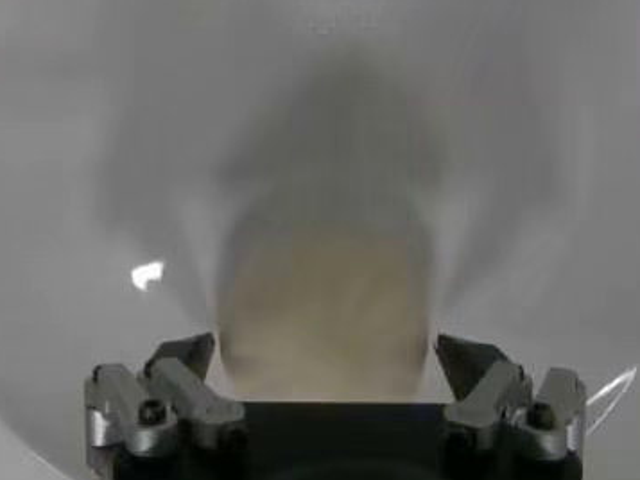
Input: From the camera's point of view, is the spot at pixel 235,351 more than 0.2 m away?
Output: yes
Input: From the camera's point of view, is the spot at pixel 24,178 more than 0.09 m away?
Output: yes
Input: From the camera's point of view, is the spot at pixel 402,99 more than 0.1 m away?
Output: yes
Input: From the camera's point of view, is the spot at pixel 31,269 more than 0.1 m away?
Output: yes
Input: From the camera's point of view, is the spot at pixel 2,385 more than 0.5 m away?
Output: no
